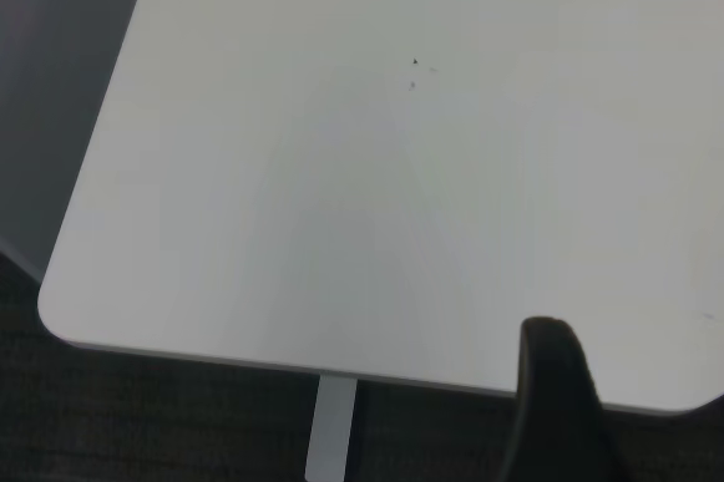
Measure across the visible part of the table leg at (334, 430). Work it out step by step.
True size: about 6.6 cm
Edges: (312, 427), (349, 433)
Size in pixels = sqrt((349 - 312)^2 + (433 - 427)^2) = 37 px
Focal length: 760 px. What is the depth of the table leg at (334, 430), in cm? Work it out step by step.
Depth = focal length * true size / size in pixels = 760 * 6.6 / 37 = 135.6 cm
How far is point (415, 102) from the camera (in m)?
0.560
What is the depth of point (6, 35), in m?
0.904
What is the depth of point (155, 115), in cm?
55.6
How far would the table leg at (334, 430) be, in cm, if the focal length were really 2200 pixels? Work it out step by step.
Depth = focal length * true size / size in pixels = 2200 * 6.6 / 37 = 392.4 cm
